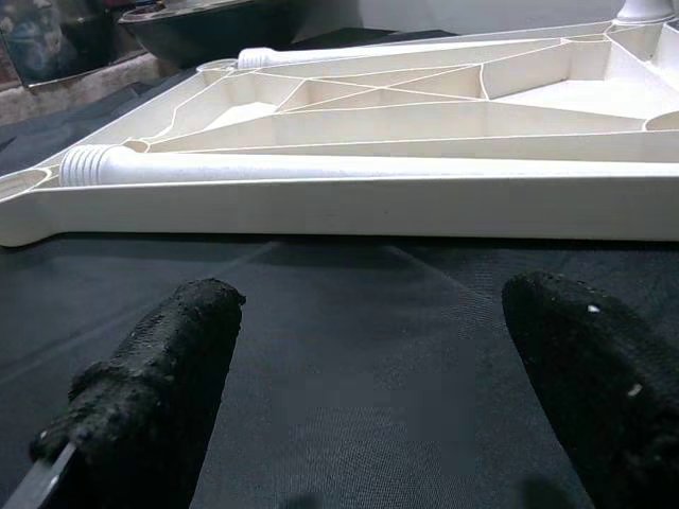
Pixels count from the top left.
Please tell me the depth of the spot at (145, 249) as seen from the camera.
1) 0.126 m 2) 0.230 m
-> 2
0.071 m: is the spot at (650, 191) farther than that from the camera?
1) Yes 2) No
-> 1
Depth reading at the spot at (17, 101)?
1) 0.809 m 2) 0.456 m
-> 1
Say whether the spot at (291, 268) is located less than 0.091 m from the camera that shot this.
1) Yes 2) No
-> 2
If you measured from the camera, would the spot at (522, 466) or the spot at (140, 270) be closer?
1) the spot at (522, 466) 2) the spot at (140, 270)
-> 1
